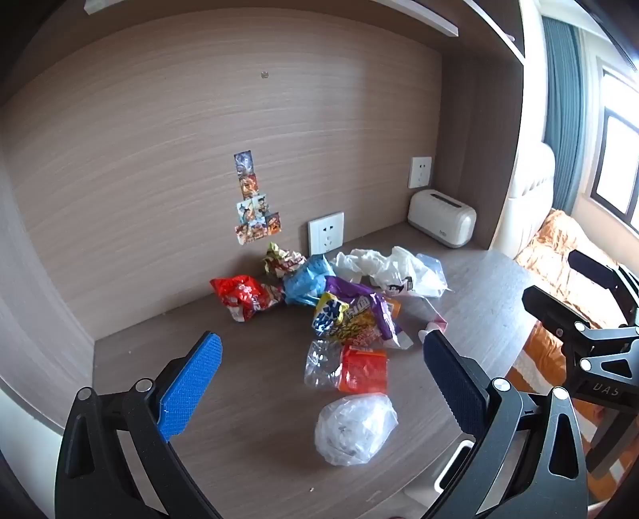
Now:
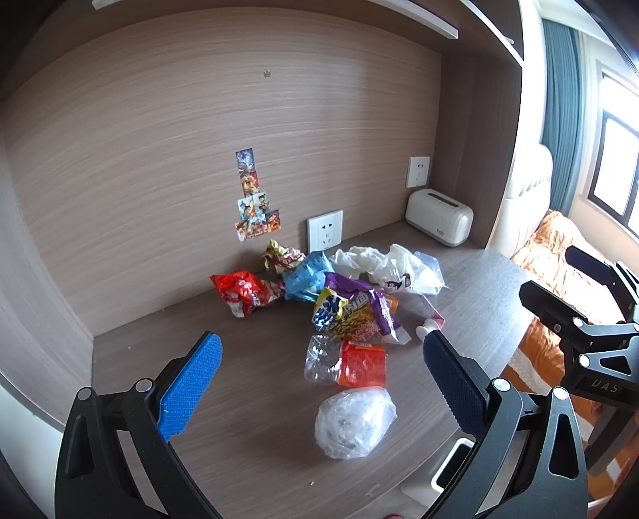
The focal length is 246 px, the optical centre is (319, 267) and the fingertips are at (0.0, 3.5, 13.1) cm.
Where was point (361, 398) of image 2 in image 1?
[362, 404]
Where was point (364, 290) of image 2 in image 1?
[365, 294]
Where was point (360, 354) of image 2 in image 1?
[360, 359]
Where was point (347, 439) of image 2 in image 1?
[347, 446]
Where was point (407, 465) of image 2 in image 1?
[408, 471]
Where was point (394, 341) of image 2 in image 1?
[396, 346]
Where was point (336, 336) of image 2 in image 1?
[337, 341]
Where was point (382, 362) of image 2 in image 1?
[383, 367]
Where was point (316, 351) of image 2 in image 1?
[316, 356]
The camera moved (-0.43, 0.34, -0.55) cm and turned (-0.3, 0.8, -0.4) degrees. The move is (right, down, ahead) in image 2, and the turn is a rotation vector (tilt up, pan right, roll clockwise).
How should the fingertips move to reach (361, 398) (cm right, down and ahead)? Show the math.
Same point in image 1: (362, 404)
Lens distortion: too large to triangulate
Estimated depth: about 23.4 cm
Right of the camera: about 4.5 cm
Down from the camera: about 14.0 cm
From the fingertips = (right, down, depth) - fingertips = (4.5, 14.0, 23.4) - (0.0, 3.5, 13.1) = (4.5, 10.5, 10.3) cm
Is that point where the fingertips would close? no
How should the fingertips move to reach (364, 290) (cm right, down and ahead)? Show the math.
Same point in image 1: (365, 294)
Lens distortion: small
Without the rotation = (365, 294) rotated by (0.3, -0.8, 0.4) degrees = (361, 293)
Parallax in x = 361 - 364 = -3 px, too small to triangulate
Estimated depth: about 31.7 cm
Right of the camera = (x - centre x) * depth / focal length = (364 - 319) * 31.7 / 246 = 5.8 cm
Down from the camera = (y - centre y) * depth / focal length = (290 - 267) * 31.7 / 246 = 3.0 cm
From the fingertips = (right, down, depth) - fingertips = (5.8, 3.0, 31.7) - (0.0, 3.5, 13.1) = (5.8, -0.5, 18.6) cm
Is that point where the fingertips would close? no
